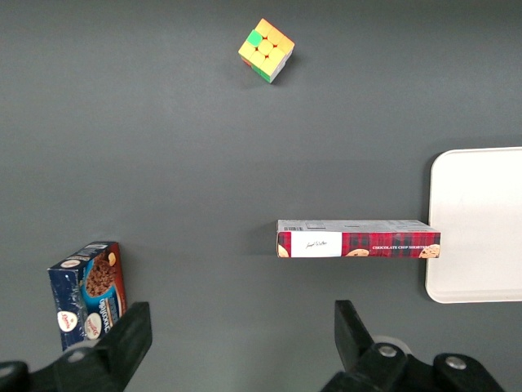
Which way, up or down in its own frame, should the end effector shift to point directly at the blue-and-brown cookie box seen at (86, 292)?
down
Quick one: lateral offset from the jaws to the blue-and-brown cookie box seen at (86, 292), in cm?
left by 23.8
